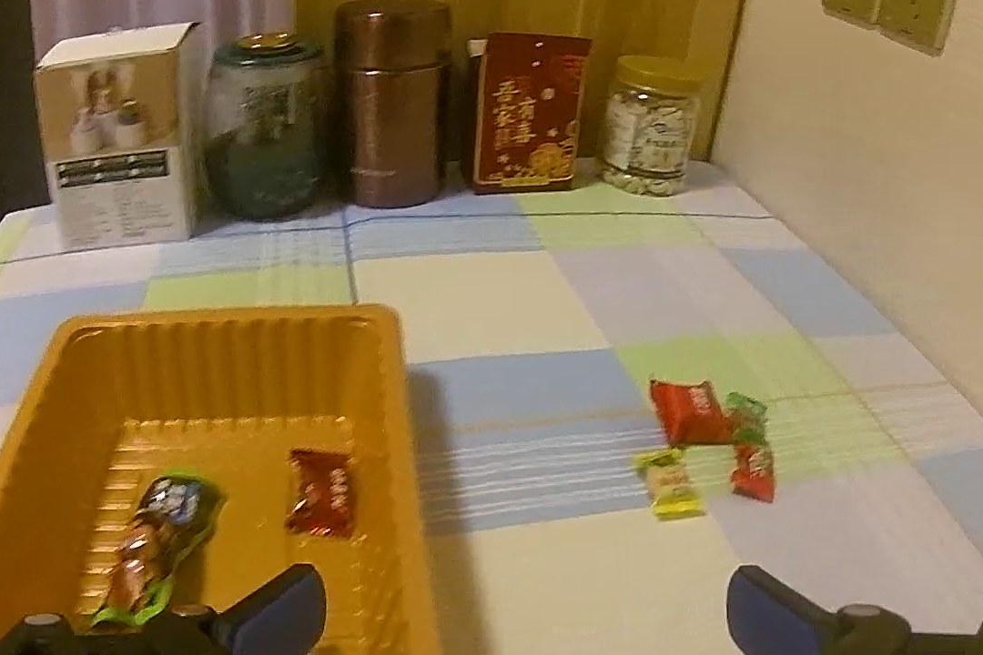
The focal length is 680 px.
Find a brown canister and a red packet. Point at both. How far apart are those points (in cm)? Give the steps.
Brown canister: at (390, 47), depth ≈ 53.3 cm
Red packet: at (689, 409), depth ≈ 39.9 cm
Gap in the image plane ≈ 38.5 cm
Depth gap = 53.3 - 39.9 = 13.4 cm
Straight-line distance = sqrt(gap in the image plane^2 + depth gap^2) = sqrt(38.5^2 + 13.4^2) = 40.8 cm
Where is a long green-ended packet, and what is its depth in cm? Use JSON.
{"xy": [173, 520], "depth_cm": 29.9}
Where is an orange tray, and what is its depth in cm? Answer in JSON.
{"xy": [133, 397], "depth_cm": 36.7}
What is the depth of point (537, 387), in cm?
44.5
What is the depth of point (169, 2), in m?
1.103
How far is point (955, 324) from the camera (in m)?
0.496
